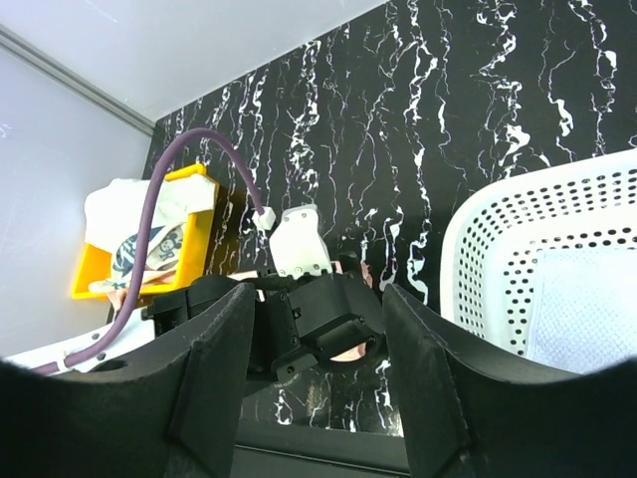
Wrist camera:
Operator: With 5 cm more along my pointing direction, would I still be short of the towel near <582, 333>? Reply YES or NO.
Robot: YES
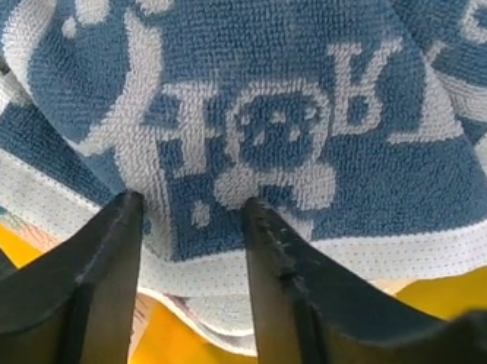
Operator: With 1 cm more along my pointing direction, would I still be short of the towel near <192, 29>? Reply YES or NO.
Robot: YES
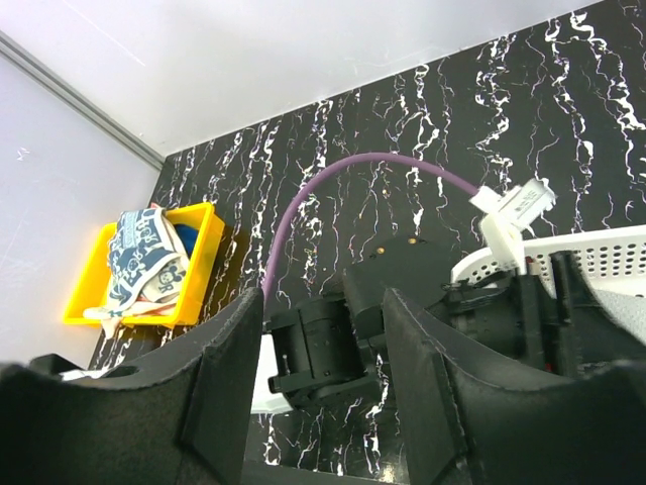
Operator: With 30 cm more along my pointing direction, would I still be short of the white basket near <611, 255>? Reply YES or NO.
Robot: NO
